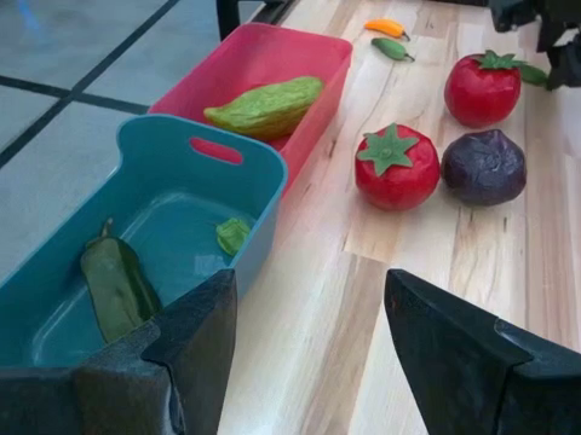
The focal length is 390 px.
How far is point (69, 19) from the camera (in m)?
2.35
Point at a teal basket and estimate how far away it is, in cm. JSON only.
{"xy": [176, 189], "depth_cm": 34.4}
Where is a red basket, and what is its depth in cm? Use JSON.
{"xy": [266, 54], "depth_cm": 43.0}
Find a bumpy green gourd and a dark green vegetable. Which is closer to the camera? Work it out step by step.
Bumpy green gourd: pixel (264, 114), depth ≈ 36.3 cm
Dark green vegetable: pixel (124, 297), depth ≈ 25.7 cm
Depths: 25.7 < 36.3
Closer: dark green vegetable
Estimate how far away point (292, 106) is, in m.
0.37
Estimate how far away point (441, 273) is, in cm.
29.7
